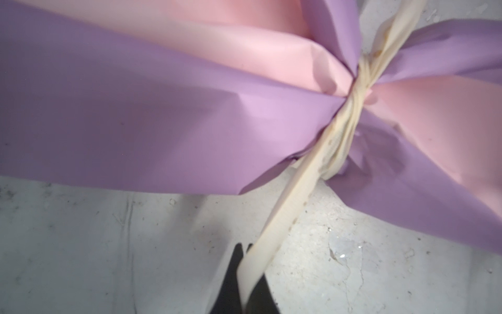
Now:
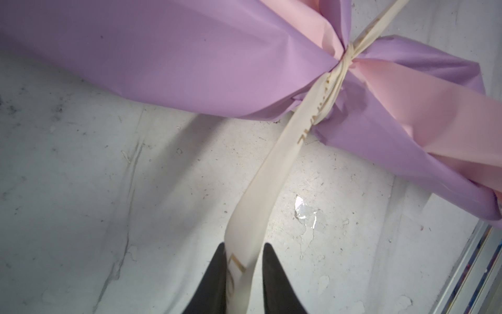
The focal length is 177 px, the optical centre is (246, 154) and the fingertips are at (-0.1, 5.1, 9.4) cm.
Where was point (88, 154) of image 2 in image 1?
[82, 224]
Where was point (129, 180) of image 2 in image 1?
[126, 245]
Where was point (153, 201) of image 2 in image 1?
[154, 264]
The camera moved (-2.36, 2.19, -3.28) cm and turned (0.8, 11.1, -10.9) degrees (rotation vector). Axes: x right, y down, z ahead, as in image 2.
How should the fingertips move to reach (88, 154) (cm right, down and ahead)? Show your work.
Match in image 1: (82, 224)
Lens distortion: small
With the camera's turn undone = (82, 224) rotated by (-0.8, -11.1, 10.9) degrees = (-13, 201)
Disparity in x = -13 - 88 = -101 px
Pixels from centre = -13 - 246 = -259 px
Depth = (focal length * move right - pixels from centre * move ahead) / disparity = (177 * (-2.36) - (-259) * (-3.28)) / (-101) = (-417.72 - 849.52) / (-101) = -1267.24 / (-101) = 12.5 cm
Right of the camera = (x - centre x) * depth / focal length = (88 - 246) * 12.5 / 177 = -11.2 cm
Down from the camera = (y - centre y) * depth / focal length = (154 - 154) * 12.5 / 177 = 0.0 cm
Offset = (right, down, depth) - fingertips = (-11.2, 0.0, 12.5) - (-0.1, 5.1, 9.4) = (-11.1, -5.1, 3.1) cm
Between the fingers? no
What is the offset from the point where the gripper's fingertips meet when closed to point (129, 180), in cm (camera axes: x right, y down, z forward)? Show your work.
Match in image 1: (126, 245)
Lens distortion: small
With the camera's turn undone = (126, 245) rotated by (-0.8, -11.1, 10.9) degrees = (47, 233)
Disparity in x = 47 - 129 = -82 px
Pixels from centre = 47 - 246 = -199 px
Depth = (focal length * move right - pixels from centre * move ahead) / disparity = (177 * (-2.36) - (-199) * (-3.28)) / (-82) = (-417.72 - 652.72) / (-82) = -1070.44 / (-82) = 13.1 cm
Right of the camera = (x - centre x) * depth / focal length = (129 - 246) * 13.1 / 177 = -8.7 cm
Down from the camera = (y - centre y) * depth / focal length = (180 - 154) * 13.1 / 177 = 1.9 cm
Offset = (right, down, depth) - fingertips = (-8.7, 1.9, 13.1) - (-0.1, 5.1, 9.4) = (-8.6, -3.2, 3.7) cm
Between the fingers? no
